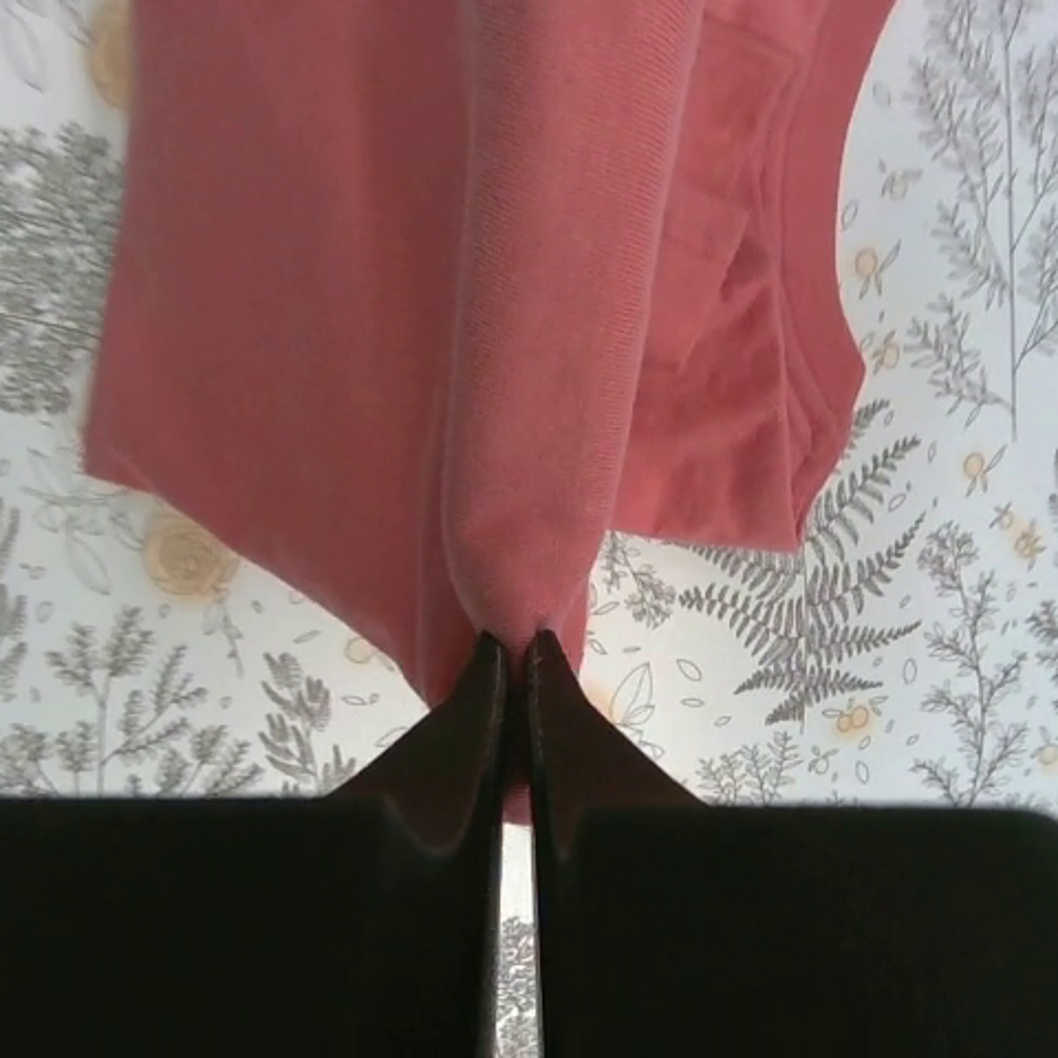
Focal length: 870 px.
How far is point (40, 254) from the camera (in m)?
0.254
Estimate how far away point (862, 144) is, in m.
0.288
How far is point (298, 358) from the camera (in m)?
0.232
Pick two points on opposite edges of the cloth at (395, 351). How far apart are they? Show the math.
Real span: about 24.5 cm
Edges: (100, 351), (856, 351)
Span in pixels = 856 - 100 = 756 px
